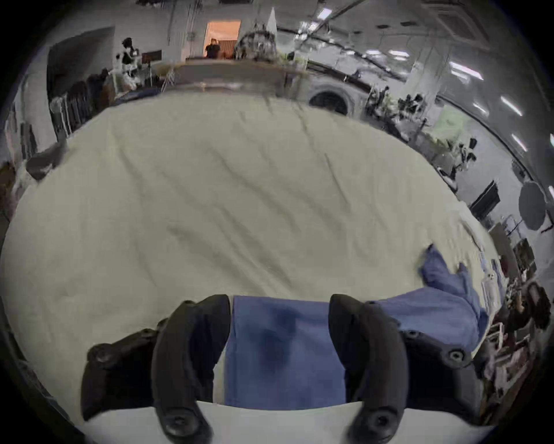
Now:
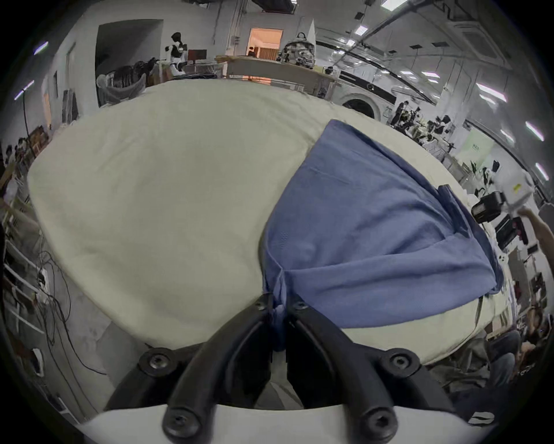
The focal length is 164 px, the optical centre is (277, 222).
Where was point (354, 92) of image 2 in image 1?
[323, 83]
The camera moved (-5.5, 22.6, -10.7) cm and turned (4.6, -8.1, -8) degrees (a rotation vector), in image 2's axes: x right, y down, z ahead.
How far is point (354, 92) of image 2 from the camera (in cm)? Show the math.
Same point in image 1: (323, 83)
Lens distortion: too large to triangulate
Depth ≈ 92.2 cm
